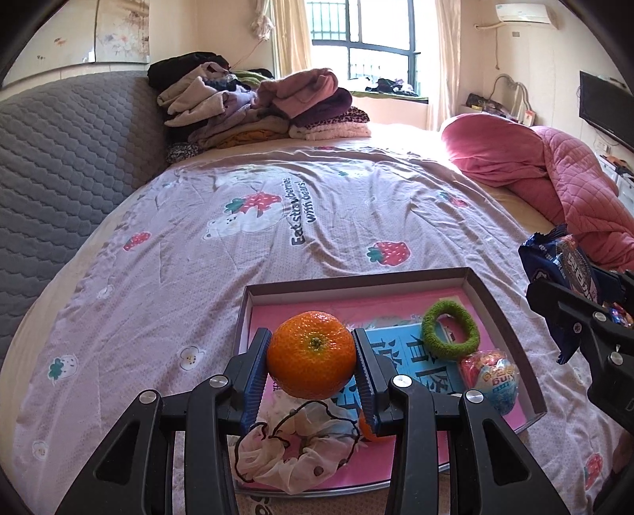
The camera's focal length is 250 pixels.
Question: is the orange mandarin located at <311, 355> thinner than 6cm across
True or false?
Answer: true

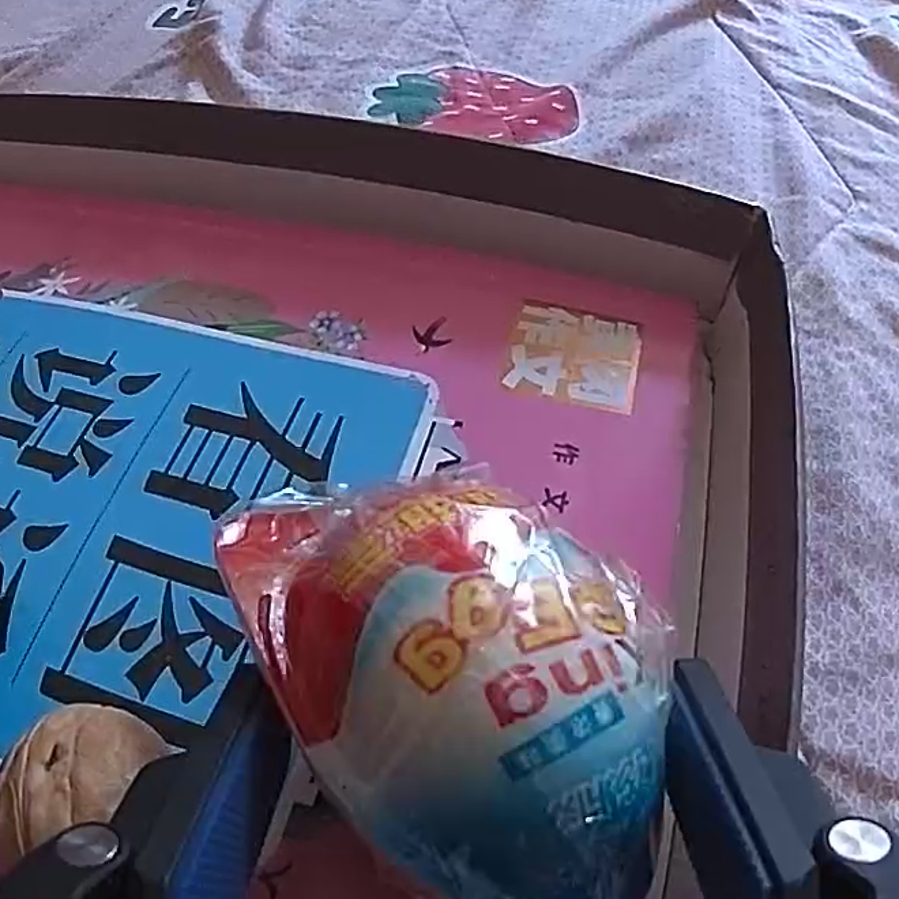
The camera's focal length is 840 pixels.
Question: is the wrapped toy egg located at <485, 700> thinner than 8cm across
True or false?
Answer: true

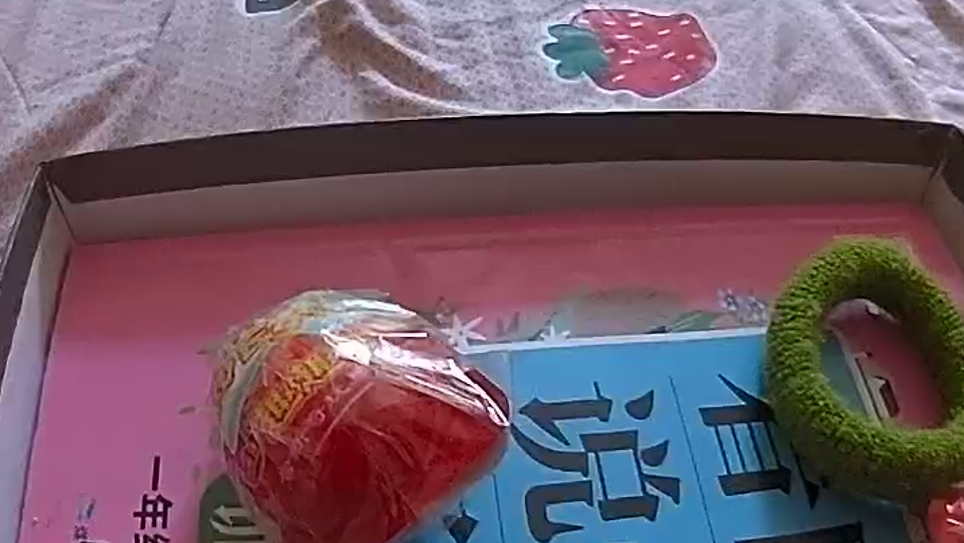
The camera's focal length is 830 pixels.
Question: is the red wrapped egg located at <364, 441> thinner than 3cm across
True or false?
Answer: false

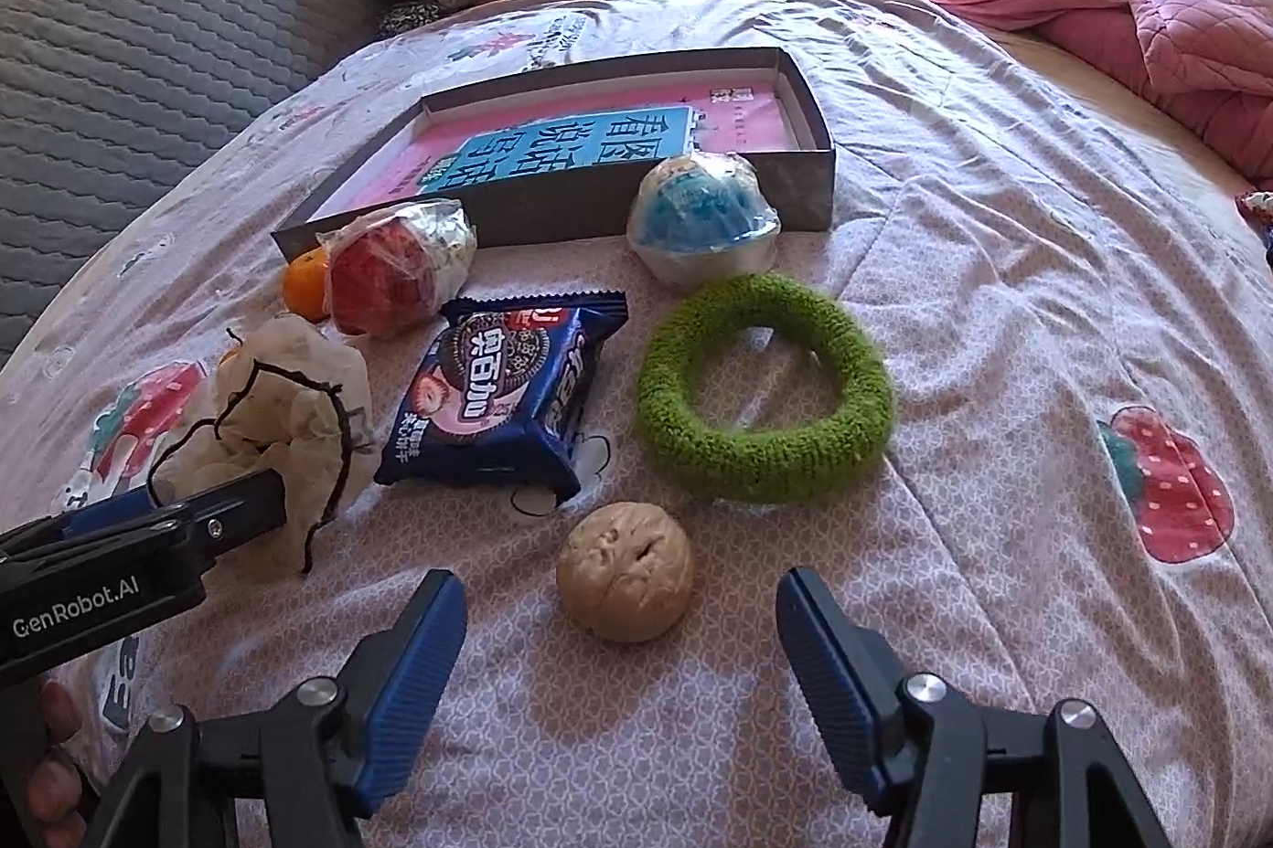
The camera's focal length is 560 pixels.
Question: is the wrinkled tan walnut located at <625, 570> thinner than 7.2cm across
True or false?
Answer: true

